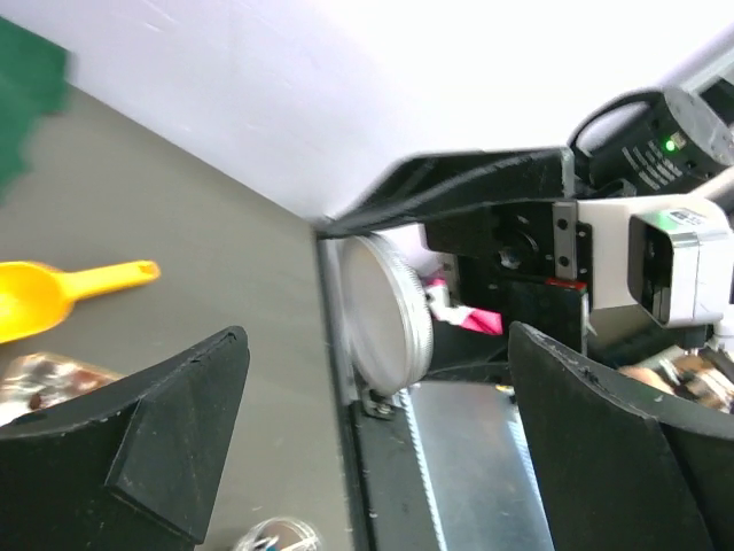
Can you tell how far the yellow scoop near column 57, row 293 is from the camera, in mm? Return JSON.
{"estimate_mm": 366}

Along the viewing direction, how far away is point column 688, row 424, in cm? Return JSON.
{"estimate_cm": 6.6}

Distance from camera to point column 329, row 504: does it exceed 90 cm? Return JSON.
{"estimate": false}

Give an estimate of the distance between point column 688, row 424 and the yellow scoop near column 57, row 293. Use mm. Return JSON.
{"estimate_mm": 430}

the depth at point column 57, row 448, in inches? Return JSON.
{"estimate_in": 2.5}

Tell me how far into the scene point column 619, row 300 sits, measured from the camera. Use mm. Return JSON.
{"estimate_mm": 225}

